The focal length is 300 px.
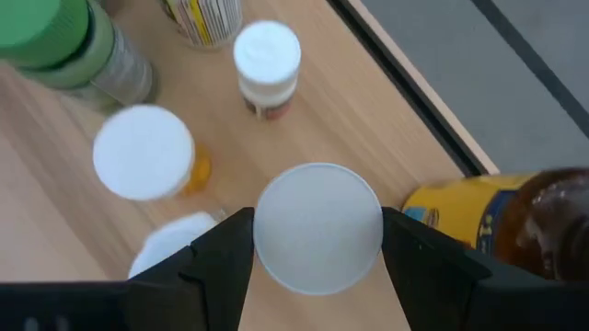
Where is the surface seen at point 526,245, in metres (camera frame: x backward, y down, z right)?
(-0.108, 0.028, 0.085)

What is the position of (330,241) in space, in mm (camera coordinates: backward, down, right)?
(-100, 25, 13)

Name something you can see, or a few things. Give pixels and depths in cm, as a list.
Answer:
- white-capped bottle (317, 227): 10.0 cm

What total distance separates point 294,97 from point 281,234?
136 millimetres

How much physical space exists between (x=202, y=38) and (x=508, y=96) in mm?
1321

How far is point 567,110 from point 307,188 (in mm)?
1517

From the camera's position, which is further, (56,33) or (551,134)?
(551,134)

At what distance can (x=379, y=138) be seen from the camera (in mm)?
216

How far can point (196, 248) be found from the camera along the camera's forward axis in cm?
7.2

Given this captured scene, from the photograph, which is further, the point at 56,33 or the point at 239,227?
the point at 56,33

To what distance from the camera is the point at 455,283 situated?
2.54 inches

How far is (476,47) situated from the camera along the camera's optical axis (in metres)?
1.157

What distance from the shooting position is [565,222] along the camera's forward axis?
10.3 cm

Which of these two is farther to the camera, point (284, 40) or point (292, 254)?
point (284, 40)

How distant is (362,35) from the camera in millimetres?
247

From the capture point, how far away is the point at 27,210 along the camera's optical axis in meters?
0.234

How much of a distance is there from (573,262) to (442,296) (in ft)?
0.210

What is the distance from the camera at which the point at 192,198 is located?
20.2 centimetres
